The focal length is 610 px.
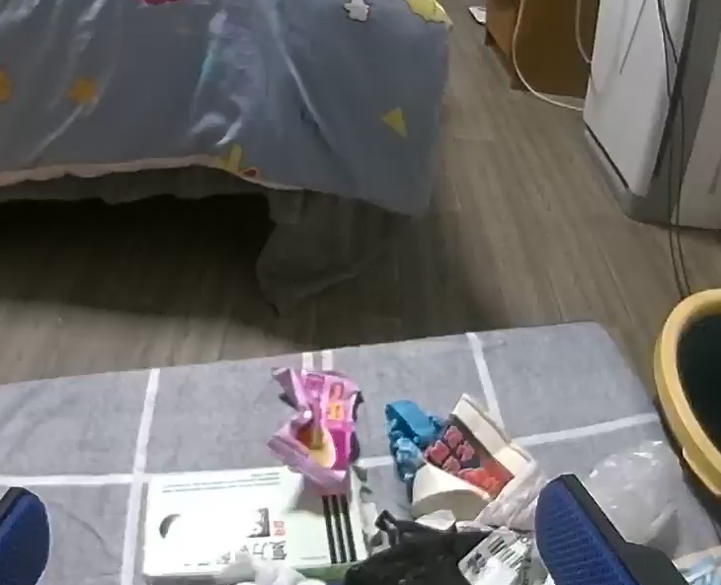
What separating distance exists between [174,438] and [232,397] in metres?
0.053

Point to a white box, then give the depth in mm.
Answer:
[216,538], 318 mm

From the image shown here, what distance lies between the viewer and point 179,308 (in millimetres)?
837

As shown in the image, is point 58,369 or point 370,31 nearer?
point 370,31

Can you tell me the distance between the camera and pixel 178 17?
651mm

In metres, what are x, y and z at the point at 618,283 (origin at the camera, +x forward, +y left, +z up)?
(0.930, -0.421, 0.018)

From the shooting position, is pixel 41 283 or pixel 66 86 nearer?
pixel 66 86

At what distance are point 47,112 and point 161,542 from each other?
626 mm

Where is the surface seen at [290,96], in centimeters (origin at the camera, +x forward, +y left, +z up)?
(67.1, 7.6, 22.6)

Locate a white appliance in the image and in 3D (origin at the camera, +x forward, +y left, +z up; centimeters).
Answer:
(680, 64), at (88.9, -55.6, 39.1)

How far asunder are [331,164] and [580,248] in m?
0.509

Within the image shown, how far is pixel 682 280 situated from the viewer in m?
0.952

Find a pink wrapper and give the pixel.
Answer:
[320,424]

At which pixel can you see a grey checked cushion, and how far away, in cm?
[58, 459], 36.9 cm

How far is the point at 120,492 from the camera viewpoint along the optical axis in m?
0.355

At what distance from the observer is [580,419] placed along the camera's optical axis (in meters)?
0.417

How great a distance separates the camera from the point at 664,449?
38.8 cm

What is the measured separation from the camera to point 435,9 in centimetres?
65.8

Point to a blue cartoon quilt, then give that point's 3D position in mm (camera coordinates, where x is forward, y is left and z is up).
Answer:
[58, 44], at (665, 377, 324)

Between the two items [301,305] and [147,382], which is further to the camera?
[301,305]

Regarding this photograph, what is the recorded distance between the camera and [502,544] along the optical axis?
251 mm

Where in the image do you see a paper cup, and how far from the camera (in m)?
(468, 459), 0.354 m

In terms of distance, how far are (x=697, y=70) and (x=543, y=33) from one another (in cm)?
67.7
